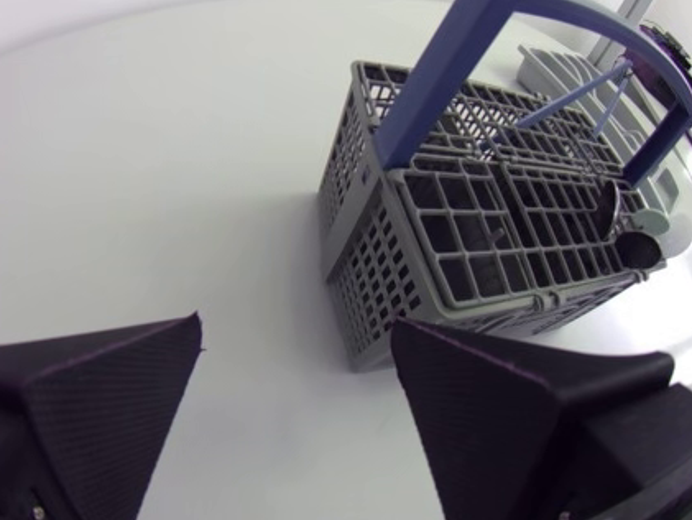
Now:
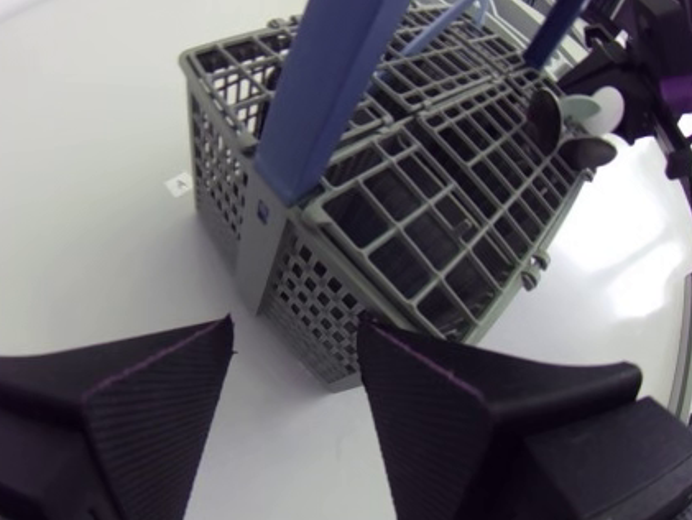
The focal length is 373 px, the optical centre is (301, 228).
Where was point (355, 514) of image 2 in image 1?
hidden
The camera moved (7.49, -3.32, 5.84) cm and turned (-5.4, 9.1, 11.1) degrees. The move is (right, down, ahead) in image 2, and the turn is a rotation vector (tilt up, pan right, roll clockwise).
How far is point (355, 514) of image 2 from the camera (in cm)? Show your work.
Match in image 1: hidden, so can't triangulate
Depth by eye ≈ 16.2 cm
